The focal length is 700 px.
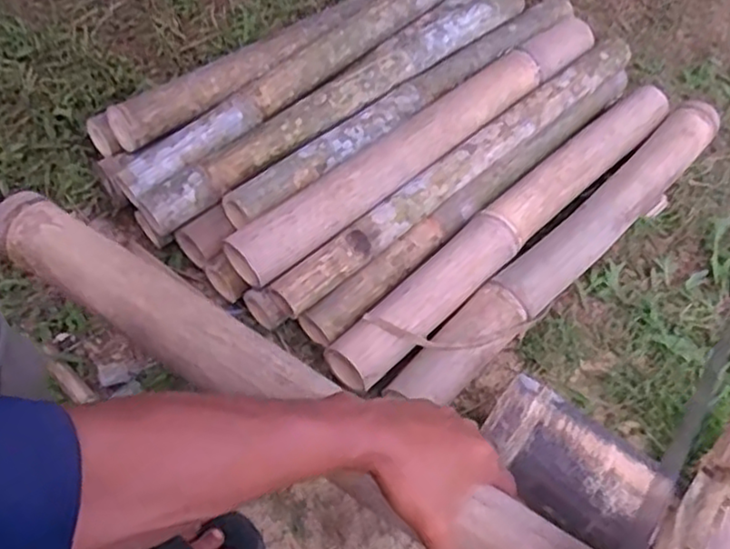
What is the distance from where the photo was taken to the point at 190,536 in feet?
2.158

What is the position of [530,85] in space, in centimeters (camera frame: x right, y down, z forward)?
(21.6, -24.6, 91.1)

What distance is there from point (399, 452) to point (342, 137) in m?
0.472

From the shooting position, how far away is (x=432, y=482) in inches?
19.14

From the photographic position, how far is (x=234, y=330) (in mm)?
580

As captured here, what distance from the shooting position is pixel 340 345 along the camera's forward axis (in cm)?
73.5

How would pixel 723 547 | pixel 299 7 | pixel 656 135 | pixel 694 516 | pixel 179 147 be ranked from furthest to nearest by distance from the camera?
pixel 299 7 > pixel 656 135 > pixel 179 147 > pixel 694 516 > pixel 723 547

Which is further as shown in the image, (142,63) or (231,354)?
(142,63)

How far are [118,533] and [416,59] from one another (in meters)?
0.739

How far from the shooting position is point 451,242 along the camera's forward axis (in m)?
0.824

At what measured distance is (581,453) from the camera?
643 mm

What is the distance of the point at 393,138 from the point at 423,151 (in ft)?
0.128

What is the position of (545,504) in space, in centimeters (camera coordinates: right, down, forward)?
(16.7, 21.3, 64.6)

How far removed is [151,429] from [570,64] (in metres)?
0.799

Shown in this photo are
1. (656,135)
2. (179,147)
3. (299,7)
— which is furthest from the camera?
(299,7)

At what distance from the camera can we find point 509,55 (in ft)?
3.072

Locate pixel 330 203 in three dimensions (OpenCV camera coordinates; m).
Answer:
(-0.039, -0.079, 0.768)

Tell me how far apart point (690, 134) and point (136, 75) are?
0.764m

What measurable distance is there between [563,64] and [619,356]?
1.318 feet

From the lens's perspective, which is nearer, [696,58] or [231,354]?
[231,354]

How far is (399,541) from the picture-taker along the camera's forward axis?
0.700 meters

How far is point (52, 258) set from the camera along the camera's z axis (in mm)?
636

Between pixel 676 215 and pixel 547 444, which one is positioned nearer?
pixel 547 444
